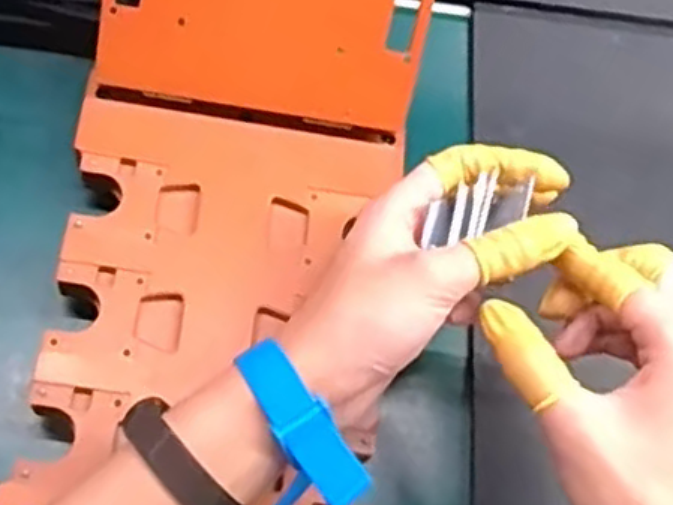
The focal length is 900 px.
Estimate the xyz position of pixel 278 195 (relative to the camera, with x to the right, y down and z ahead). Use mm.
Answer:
(-31, -29, 458)

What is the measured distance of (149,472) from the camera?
0.34 metres

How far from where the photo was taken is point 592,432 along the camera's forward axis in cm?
34.3

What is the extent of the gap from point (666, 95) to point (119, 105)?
0.34 meters

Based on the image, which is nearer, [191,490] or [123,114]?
[191,490]

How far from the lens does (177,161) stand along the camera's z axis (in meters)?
0.45

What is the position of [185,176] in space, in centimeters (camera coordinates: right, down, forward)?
(-7.7, -3.9, 45.0)

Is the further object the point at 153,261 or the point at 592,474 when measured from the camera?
the point at 153,261

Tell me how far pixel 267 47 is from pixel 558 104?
0.680ft

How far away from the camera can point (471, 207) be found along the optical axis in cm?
40.3

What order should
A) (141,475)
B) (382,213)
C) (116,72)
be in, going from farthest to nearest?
(116,72), (382,213), (141,475)

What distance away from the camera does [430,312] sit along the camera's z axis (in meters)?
0.36

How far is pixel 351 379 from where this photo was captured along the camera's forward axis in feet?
1.16

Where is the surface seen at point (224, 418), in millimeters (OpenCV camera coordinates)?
(-44, 63, 343)

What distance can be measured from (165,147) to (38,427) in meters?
0.15

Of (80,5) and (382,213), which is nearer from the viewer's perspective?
(382,213)

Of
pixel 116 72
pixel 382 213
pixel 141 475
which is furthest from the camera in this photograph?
pixel 116 72

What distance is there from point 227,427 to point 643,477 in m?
0.15

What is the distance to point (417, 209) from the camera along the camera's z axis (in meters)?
0.39

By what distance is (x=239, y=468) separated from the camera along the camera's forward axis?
0.35m

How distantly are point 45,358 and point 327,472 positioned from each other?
145mm

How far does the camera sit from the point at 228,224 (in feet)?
1.46
